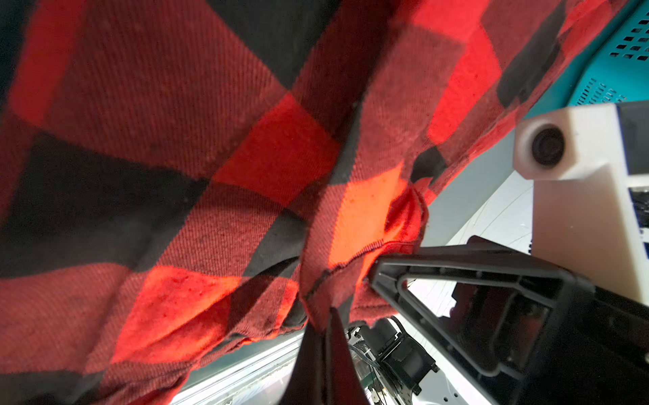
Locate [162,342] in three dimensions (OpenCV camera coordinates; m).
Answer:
(-0.073, 0.062, 0.104)

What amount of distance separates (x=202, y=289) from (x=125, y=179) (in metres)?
0.054

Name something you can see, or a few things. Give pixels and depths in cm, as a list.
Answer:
- red-and-black cloth (245,175): 8.0 cm

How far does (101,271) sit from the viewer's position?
6.8cm

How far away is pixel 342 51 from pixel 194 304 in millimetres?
107

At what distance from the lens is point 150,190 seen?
0.215 ft

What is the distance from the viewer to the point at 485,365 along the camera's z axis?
11.4 cm

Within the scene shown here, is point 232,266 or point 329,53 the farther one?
point 232,266

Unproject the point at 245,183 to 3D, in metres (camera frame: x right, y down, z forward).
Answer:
(-0.027, -0.005, 0.081)

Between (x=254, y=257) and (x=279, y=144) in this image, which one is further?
(x=254, y=257)

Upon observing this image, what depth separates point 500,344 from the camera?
0.382ft

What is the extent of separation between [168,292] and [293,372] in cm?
5.7

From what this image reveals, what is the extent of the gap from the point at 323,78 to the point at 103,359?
124 millimetres

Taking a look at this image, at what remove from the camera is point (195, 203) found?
0.075 metres

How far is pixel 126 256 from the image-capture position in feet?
0.234

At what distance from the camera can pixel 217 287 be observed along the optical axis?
9.9 cm

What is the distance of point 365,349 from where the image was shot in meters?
0.461
